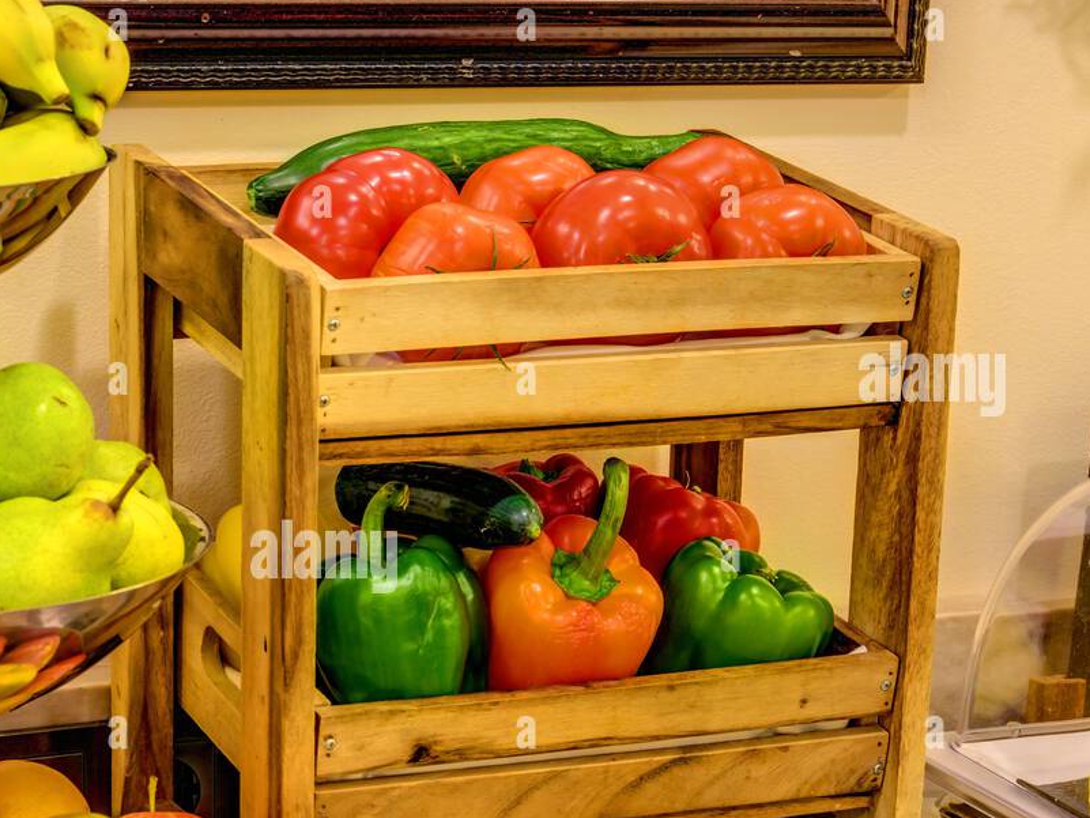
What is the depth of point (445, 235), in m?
1.211
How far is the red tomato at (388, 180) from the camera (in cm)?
126.8
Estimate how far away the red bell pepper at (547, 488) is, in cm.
144.1
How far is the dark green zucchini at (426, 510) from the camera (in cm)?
133.5
